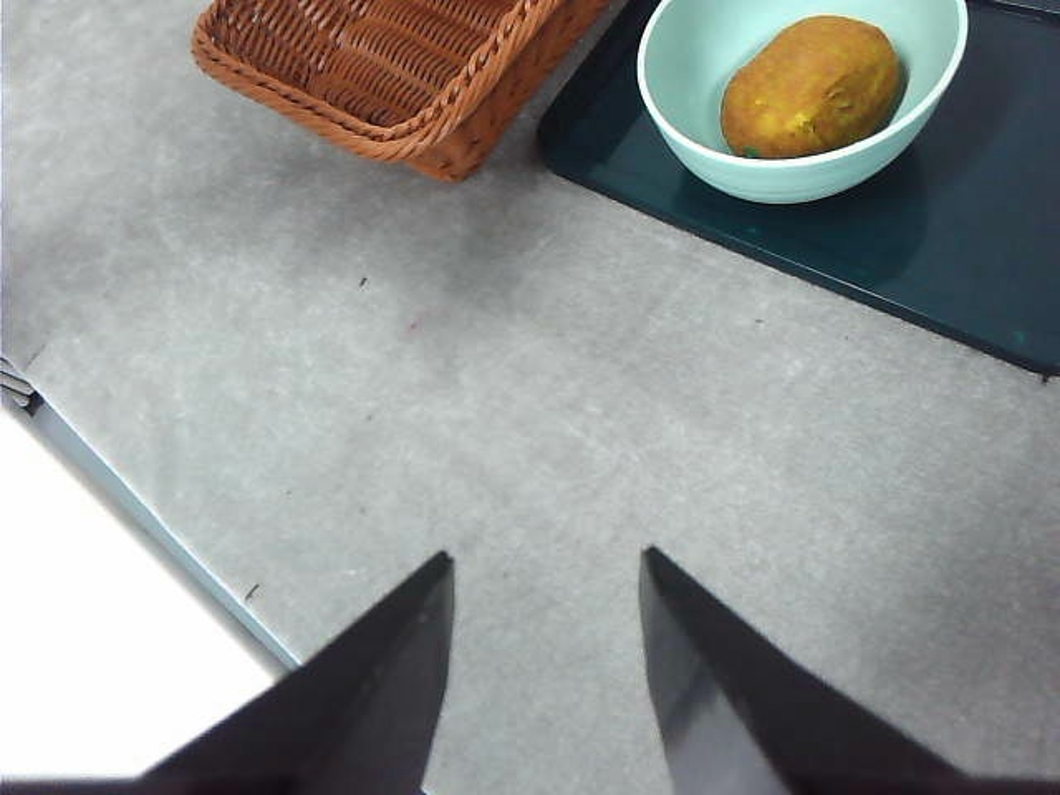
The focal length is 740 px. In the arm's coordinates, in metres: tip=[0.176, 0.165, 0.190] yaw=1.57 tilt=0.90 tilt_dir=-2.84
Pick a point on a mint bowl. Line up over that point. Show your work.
Mint bowl: pixel (794, 171)
Going straight down, the gripper lands at: (704, 684)
Offset right in the picture: about 0.056 m
Offset up in the picture: about 0.165 m
Picture right, in the arm's axes = (cos(yaw), sin(yaw)) = (cos(1.57), sin(1.57)) = (0.001, 1.000)
Picture up, in the arm's axes = (-sin(yaw), cos(yaw)) = (-1.000, 0.001)
Move = offset right * picture right + offset up * picture up = 0.056 * (0.001, 1.000) + 0.165 * (-1.000, 0.001) = (-0.165, 0.056) m
Target = tip + move = (0.176, 0.165) + (-0.165, 0.056) = (0.011, 0.221) m
Distance to move = sqrt((-0.165)^2 + 0.056^2) = 0.174 m
Lined up already (within 0.02 m)? 0.174 >= 0.02, so no
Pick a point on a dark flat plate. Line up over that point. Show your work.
Dark flat plate: pixel (928, 249)
Going straight down, the gripper lands at: (704, 684)
Offset right in the picture: about 0.103 m
Offset up in the picture: about 0.159 m
Picture right, in the arm's axes = (cos(yaw), sin(yaw)) = (cos(1.57), sin(1.57)) = (0.001, 1.000)
Picture up, in the arm's axes = (-sin(yaw), cos(yaw)) = (-1.000, 0.001)
Move = offset right * picture right + offset up * picture up = 0.103 * (0.001, 1.000) + 0.159 * (-1.000, 0.001) = (-0.159, 0.103) m
Target = tip + move = (0.176, 0.165) + (-0.159, 0.103) = (0.017, 0.268) m
Distance to move = sqrt((-0.159)^2 + 0.103^2) = 0.189 m
Lined up already (within 0.02 m)? 0.189 >= 0.02, so no
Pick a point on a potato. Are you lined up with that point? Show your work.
Potato: pixel (812, 86)
Going straight down, the gripper lands at: (704, 684)
Offset right in the picture: about 0.068 m
Offset up in the picture: about 0.208 m
Picture right, in the arm's axes = (cos(yaw), sin(yaw)) = (cos(1.57), sin(1.57)) = (0.001, 1.000)
Picture up, in the arm's axes = (-sin(yaw), cos(yaw)) = (-1.000, 0.001)
Move = offset right * picture right + offset up * picture up = 0.068 * (0.001, 1.000) + 0.208 * (-1.000, 0.001) = (-0.208, 0.068) m
Target = tip + move = (0.176, 0.165) + (-0.208, 0.068) = (-0.032, 0.233) m
Distance to move = sqrt((-0.208)^2 + 0.068^2) = 0.219 m
Lined up (within 0.02 m)? 0.219 >= 0.02, so no
